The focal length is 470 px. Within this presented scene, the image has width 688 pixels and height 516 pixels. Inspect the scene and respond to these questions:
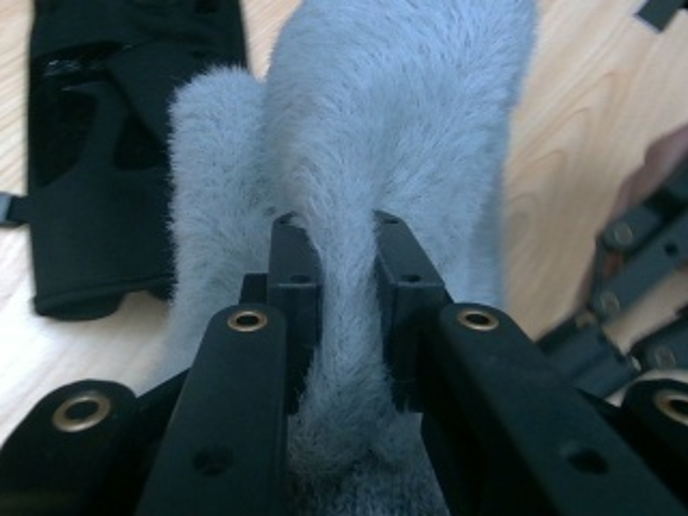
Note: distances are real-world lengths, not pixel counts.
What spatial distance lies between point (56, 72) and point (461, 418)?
205mm

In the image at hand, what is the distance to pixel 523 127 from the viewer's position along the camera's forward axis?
257 millimetres

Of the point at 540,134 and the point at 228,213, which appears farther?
the point at 540,134

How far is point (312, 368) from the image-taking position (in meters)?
0.091

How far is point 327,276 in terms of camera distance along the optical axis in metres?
0.097

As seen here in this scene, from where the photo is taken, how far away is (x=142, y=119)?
0.180 metres

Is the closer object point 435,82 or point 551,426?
point 551,426

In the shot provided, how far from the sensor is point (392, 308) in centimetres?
8.6

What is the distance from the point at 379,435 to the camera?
9.6cm

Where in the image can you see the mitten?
(385,119)

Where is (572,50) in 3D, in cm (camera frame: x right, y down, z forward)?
(14.0, -12.8, 29.9)

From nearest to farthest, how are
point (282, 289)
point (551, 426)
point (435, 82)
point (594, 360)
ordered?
point (551, 426)
point (282, 289)
point (435, 82)
point (594, 360)

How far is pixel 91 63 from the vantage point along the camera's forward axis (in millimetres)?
188

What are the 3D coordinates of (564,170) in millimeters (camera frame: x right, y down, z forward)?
(114, -45, 252)

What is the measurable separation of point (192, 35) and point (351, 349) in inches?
7.04

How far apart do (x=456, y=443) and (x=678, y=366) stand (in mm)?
113

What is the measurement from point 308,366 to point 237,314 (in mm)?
20

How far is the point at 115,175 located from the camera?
0.167 m
